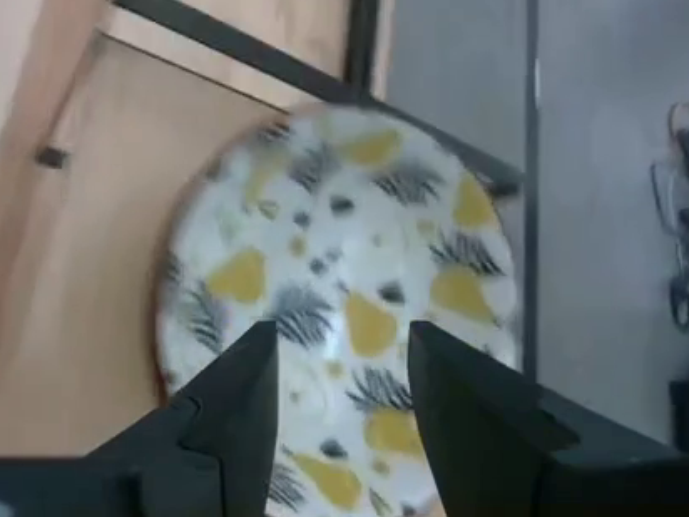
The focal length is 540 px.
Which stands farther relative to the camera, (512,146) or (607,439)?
(512,146)

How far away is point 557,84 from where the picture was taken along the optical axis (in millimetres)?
2192

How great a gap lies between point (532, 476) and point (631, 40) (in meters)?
3.038

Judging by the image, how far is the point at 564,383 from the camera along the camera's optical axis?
75.94 inches

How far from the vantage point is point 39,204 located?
0.987 feet

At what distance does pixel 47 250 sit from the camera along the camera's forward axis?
300 millimetres

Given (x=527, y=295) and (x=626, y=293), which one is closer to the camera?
(x=527, y=295)

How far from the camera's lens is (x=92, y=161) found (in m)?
0.182

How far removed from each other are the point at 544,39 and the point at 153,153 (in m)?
2.318

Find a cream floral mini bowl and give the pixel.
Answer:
(338, 303)

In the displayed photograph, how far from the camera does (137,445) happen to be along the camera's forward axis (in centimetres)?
5.9

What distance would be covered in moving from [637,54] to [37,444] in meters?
2.992

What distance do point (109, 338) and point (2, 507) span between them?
11.98 inches

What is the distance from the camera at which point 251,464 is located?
0.074 metres

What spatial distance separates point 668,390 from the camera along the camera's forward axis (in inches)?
90.63

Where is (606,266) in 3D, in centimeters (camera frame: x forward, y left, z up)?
(218.3, -99.2, -3.0)

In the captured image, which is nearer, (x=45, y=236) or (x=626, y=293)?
(x=45, y=236)

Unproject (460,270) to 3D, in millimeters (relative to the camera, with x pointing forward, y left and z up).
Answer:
(189, -39, -4)
